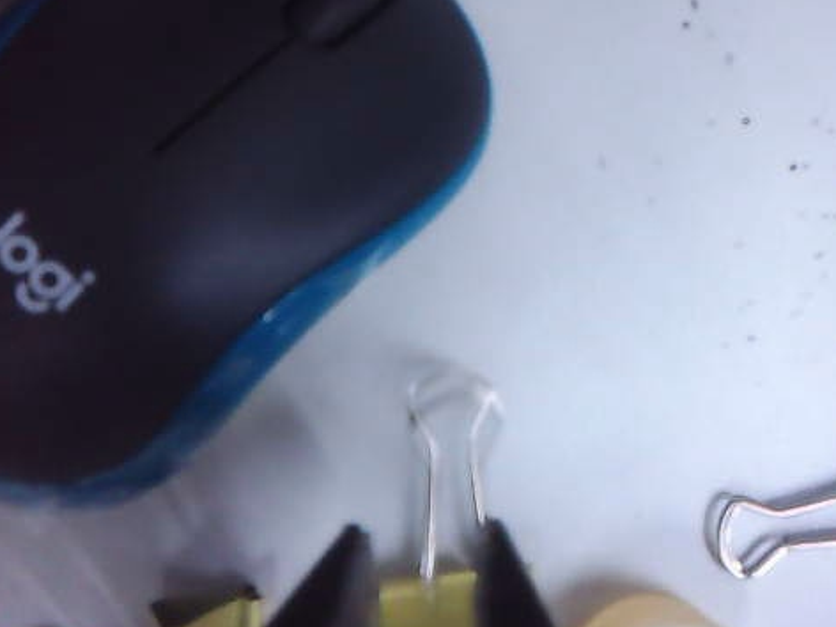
In the wrist camera image, pointing straight at the blue-and-black mouse seen at <231, 101> requires the gripper to move up.
To line the gripper up with the blue-and-black mouse seen at <231, 101>, it needs to move 2.4 centimeters left.
